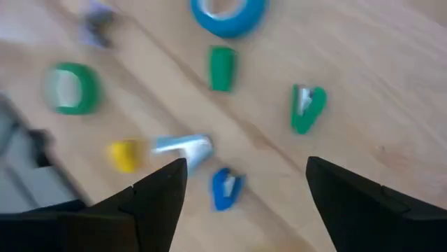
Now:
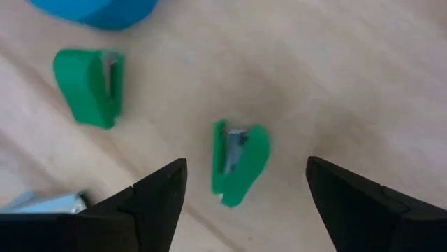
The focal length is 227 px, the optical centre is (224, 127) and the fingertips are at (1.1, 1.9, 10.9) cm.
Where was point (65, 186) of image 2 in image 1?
[195, 132]
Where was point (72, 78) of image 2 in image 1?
[217, 63]
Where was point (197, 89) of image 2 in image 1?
[282, 68]
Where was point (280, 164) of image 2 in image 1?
[333, 110]
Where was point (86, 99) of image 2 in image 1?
[222, 74]
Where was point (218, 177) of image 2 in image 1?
[292, 115]
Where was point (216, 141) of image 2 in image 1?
[293, 96]
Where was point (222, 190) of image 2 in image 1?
[296, 125]
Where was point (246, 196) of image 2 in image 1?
[312, 127]
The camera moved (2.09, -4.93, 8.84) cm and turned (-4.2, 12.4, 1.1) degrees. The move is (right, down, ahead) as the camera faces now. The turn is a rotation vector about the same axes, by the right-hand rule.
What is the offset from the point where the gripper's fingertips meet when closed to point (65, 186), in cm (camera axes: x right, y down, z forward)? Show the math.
Same point in image 1: (195, 132)
Lens distortion: small
Corrected for the turn = (195, 132) rotated by (4.2, -12.4, -1.1) degrees = (143, 116)
Shift in x = 143 - 65 = 78 px
Pixels from centre = 143 - 224 = -81 px
Depth = (focal length * move right - pixels from centre * move ahead) / shift = (227 * 2.09 - (-81) * 8.84) / 78 = (474.43 - (-716.04)) / 78 = 1190.47 / 78 = 15.3 cm
Right of the camera ≈ -10.9 cm
Down from the camera ≈ 4.0 cm
From the fingertips = (right, down, depth) - fingertips = (-10.9, 4.0, 15.3) - (1.1, 1.9, 10.9) = (-12.0, 2.1, 4.4) cm
Between the fingers? no
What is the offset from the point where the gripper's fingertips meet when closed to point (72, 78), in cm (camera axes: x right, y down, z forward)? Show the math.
Same point in image 1: (217, 63)
Lens distortion: small
Corrected for the turn = (217, 63) rotated by (4.2, -12.4, -1.1) degrees = (164, 43)
Shift in x = 164 - 72 = 92 px
Pixels from centre = 164 - 224 = -60 px
Depth = (focal length * move right - pixels from centre * move ahead) / shift = (227 * 2.09 - (-60) * 8.84) / 92 = (474.43 - (-530.4)) / 92 = 1004.83 / 92 = 10.9 cm
Right of the camera = (x - centre x) * depth / focal length = (72 - 224) * 10.9 / 227 = -7.3 cm
Down from the camera = (y - centre y) * depth / focal length = (78 - 127) * 10.9 / 227 = -2.4 cm
From the fingertips = (right, down, depth) - fingertips = (-7.3, -2.4, 10.9) - (1.1, 1.9, 10.9) = (-8.4, -4.3, 0.0) cm
Between the fingers? no
